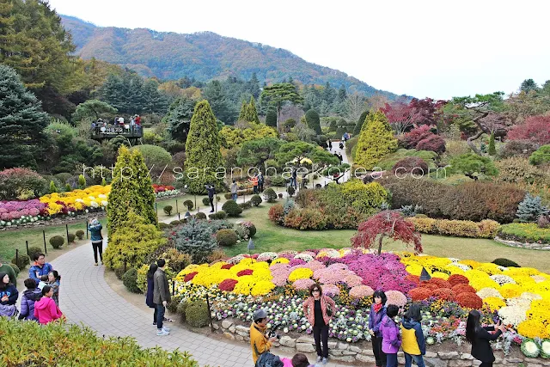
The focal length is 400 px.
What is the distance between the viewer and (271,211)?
1869 centimetres

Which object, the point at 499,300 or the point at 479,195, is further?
the point at 479,195

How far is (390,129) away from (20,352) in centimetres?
3221

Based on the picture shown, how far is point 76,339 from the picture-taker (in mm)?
5094

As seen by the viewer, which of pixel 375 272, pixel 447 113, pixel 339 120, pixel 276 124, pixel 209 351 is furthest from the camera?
pixel 339 120

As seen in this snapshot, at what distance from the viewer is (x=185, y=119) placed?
118 feet

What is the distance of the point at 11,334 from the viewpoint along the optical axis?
5.15 metres

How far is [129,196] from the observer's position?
1289 centimetres

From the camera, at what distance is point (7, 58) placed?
3203 centimetres

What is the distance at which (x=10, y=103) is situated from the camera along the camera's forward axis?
23.4 meters

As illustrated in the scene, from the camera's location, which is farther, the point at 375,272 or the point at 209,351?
the point at 375,272

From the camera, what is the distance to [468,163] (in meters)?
21.7

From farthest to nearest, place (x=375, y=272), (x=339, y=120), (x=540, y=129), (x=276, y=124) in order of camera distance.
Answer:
1. (x=339, y=120)
2. (x=276, y=124)
3. (x=540, y=129)
4. (x=375, y=272)

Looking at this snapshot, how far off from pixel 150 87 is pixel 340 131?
2831 centimetres

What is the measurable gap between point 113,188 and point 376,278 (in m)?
8.65

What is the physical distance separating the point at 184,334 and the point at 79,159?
23.5 meters

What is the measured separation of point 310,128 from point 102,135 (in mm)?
27885

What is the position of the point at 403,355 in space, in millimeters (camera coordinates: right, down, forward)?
(2163, 2893, 6750)

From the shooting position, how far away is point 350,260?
11.1 metres

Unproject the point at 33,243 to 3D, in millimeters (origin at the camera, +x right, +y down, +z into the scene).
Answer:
(-9004, 2247, 14977)

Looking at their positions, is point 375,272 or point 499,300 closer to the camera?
point 499,300

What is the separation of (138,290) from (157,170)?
19.0m

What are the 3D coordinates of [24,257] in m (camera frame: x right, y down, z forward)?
(-7.63, 2.25, 12.21)
